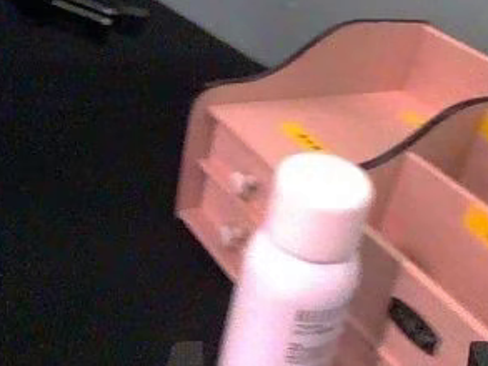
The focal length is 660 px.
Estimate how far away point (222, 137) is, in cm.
40.1
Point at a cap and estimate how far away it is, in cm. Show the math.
Position in the image: (322, 195)
Endpoints: (272, 194), (364, 220)
Apparent size = √((364 - 272)² + (220 - 194)²) = 96 px
Real size ≈ 3.2 cm
Distance from the camera = focal length × real size / apparent size = 660 × 3.2 / 96 = 22.0 cm
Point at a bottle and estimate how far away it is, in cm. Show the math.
Position in the image: (300, 272)
Endpoints: (230, 303), (337, 337)
Apparent size = √((337 - 230)² + (337 - 303)²) = 112 px
Real size ≈ 4.1 cm
Distance from the camera = focal length × real size / apparent size = 660 × 4.1 / 112 = 24.2 cm
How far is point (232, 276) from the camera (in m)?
0.39
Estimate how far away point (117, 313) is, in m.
0.35
